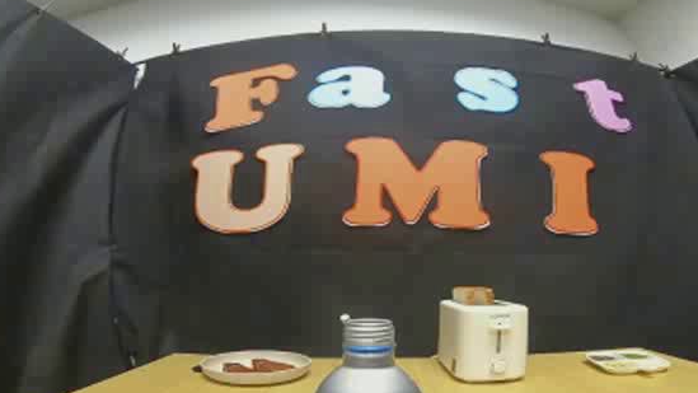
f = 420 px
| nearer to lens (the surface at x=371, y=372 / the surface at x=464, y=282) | the surface at x=371, y=372 |
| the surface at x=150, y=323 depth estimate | 92 centimeters |
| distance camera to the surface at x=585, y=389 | 50 centimeters |
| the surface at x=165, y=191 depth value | 103 centimeters |
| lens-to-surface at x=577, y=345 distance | 82 centimeters |
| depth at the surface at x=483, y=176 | 97 centimeters |
